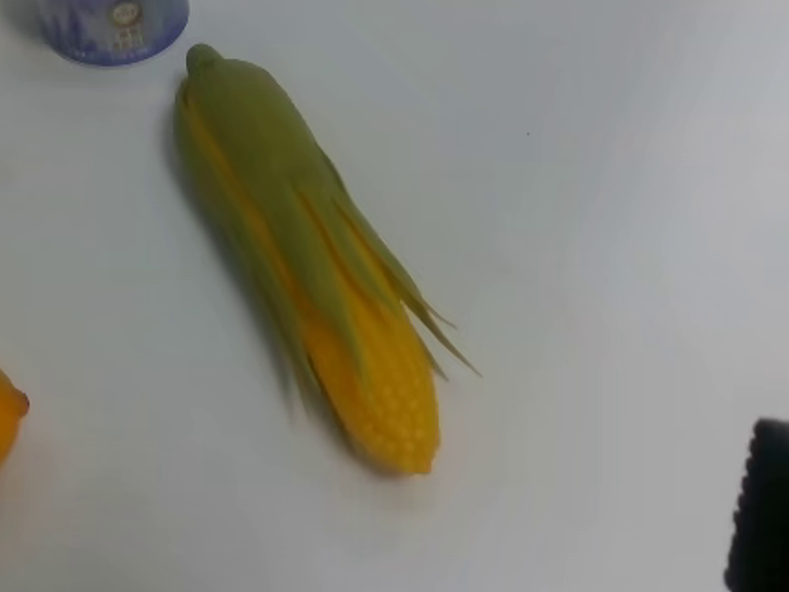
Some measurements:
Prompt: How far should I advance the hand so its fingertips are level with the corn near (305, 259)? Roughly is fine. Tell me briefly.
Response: Around 265 mm to go.

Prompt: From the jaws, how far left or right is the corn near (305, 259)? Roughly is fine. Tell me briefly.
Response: About 8 mm left.

